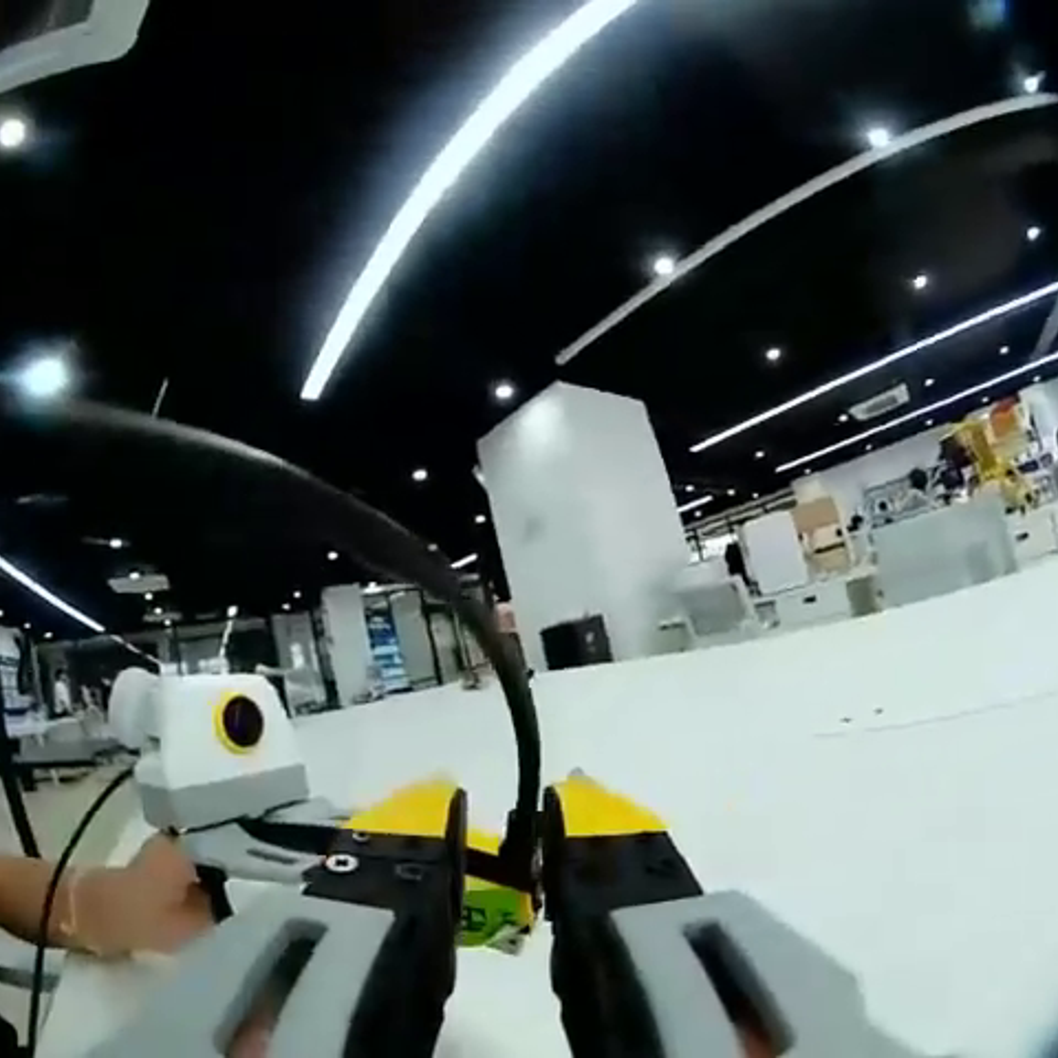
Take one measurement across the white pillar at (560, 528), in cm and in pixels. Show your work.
True span ≈ 143.8 cm
Opposite edges: (498, 543), (674, 502)
Span in the image = √((674 − 498)² + (543 − 502)²) = 181 px
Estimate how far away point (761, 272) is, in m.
2.476
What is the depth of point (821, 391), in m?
3.957
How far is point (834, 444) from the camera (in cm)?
460.9
